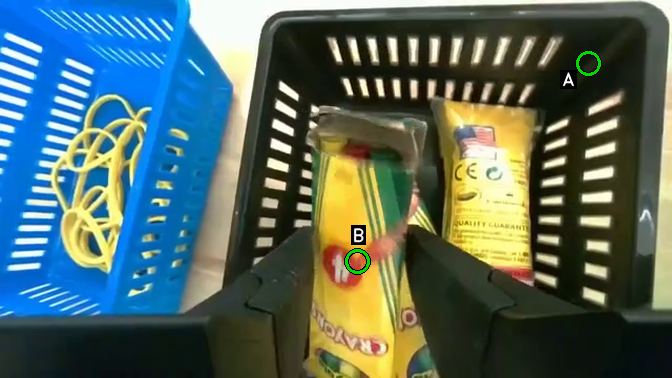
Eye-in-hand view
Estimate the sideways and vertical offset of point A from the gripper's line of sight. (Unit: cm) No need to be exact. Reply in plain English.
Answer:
6 cm to the right and 5 cm up in the gripper frame.
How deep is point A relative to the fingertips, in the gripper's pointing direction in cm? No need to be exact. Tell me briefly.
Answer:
1 cm in the pointing direction.
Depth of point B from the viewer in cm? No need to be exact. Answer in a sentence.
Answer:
I'd say 10 cm.
